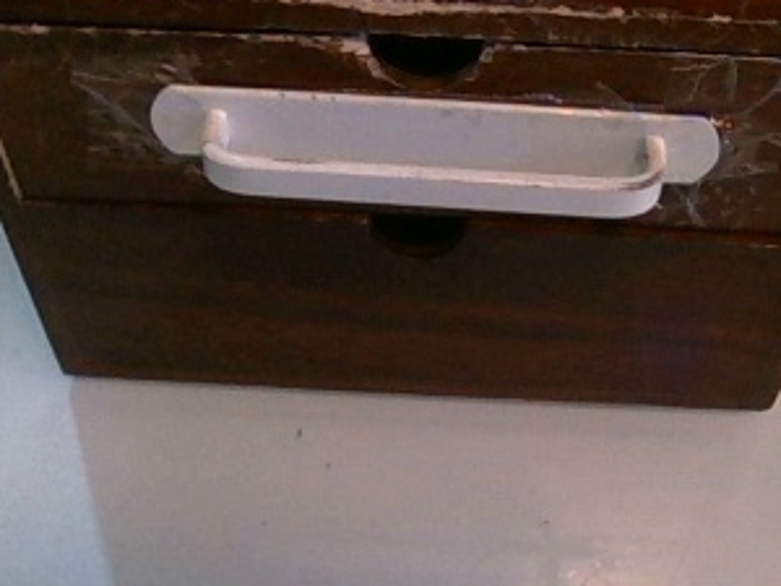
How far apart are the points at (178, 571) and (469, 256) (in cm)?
19.3
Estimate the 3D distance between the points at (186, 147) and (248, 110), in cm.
3.3
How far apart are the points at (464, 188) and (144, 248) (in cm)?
14.8
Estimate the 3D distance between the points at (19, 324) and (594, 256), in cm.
30.0
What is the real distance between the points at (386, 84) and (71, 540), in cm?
25.0
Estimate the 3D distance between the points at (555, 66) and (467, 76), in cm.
3.2
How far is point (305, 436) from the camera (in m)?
0.504
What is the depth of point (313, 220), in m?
0.420
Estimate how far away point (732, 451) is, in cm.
49.3
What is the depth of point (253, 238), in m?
0.421
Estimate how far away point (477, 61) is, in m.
0.363
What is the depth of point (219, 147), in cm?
36.9
